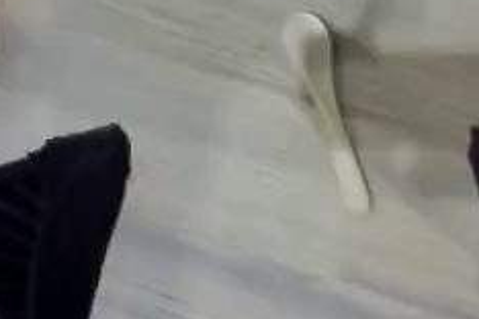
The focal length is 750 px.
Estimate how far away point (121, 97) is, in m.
0.422
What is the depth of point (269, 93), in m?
0.403
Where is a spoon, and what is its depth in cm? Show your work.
Location: (308, 37)
Endpoints: (298, 12), (364, 212)
Apparent span = sqrt((364 - 298)**2 + (212 - 12)**2) = 211 px
Real span ~ 11.2 cm
Depth = focal length * real span / apparent span = 750 * 11.2 / 211 = 39.8 cm
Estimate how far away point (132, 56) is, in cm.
41.6
